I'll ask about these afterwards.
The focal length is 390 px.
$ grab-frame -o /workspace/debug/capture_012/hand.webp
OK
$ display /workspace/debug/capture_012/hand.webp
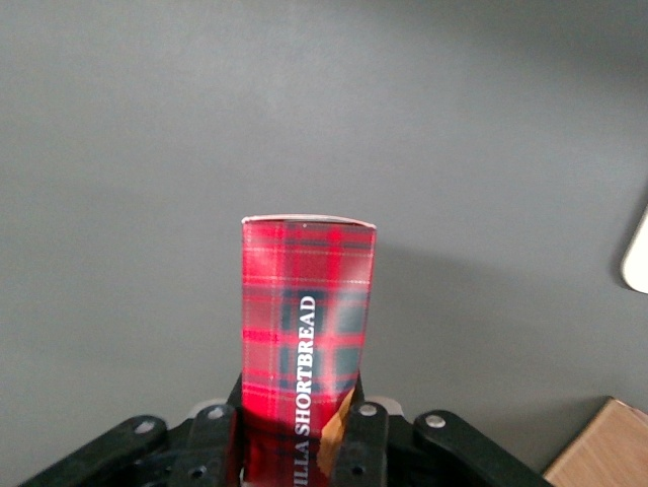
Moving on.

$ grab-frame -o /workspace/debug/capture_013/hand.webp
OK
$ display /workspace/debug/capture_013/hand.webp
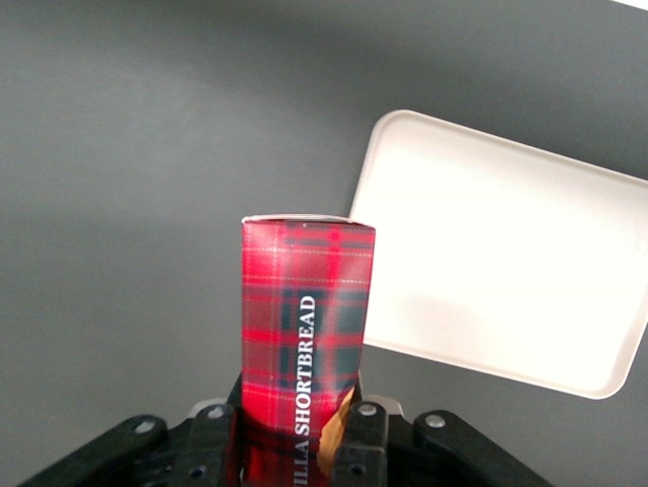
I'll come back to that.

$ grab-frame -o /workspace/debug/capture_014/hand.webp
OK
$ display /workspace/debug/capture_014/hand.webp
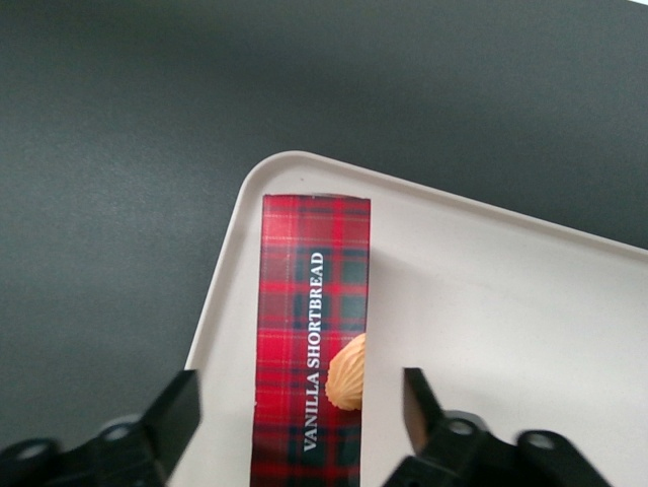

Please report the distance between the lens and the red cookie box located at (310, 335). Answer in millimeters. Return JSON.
{"result_mm": 136}
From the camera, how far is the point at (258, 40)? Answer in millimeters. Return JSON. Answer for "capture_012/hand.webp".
{"result_mm": 457}
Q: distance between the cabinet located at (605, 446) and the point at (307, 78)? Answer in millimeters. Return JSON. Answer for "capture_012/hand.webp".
{"result_mm": 613}
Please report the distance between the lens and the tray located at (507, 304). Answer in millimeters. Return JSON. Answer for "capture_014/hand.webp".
{"result_mm": 247}
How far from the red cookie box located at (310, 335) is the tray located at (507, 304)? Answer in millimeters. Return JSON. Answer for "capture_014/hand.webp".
{"result_mm": 162}
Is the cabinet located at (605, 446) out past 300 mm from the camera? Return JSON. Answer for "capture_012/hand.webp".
{"result": true}
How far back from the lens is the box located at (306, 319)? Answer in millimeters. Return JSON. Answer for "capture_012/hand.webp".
{"result_mm": 121}
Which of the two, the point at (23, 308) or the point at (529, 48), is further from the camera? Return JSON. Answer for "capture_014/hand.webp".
{"result": "point at (529, 48)"}
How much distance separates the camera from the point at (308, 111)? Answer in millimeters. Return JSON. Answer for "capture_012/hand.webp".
{"result_mm": 475}
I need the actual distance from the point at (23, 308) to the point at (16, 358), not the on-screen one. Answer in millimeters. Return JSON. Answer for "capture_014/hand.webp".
{"result_mm": 29}
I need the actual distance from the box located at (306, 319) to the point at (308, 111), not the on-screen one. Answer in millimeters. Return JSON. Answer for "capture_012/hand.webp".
{"result_mm": 401}
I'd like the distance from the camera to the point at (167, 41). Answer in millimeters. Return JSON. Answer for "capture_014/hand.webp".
{"result_mm": 256}
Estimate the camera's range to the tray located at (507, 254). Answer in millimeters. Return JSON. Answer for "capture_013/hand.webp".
{"result_mm": 458}
